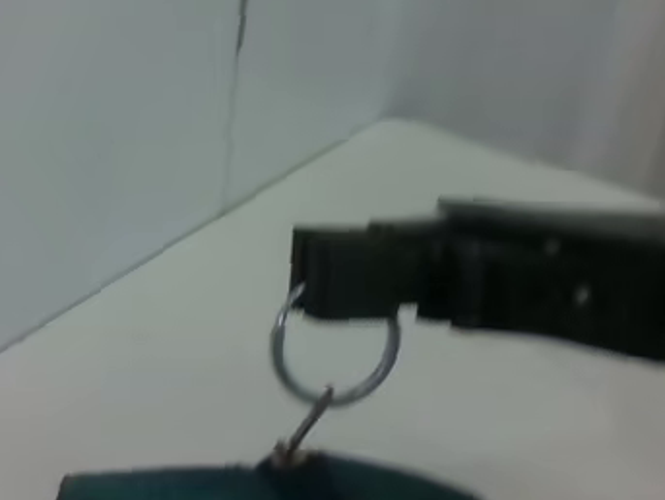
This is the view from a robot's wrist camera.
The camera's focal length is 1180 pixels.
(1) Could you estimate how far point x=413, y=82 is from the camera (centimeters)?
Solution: 90.1 cm.
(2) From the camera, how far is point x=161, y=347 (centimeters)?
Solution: 60.0 cm.
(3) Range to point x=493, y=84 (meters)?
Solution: 1.058 m.
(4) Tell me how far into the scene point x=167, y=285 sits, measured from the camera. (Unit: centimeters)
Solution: 64.9 cm.
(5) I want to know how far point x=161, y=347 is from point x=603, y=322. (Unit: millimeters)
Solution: 353 mm.
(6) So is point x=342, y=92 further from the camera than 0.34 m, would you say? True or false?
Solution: True.
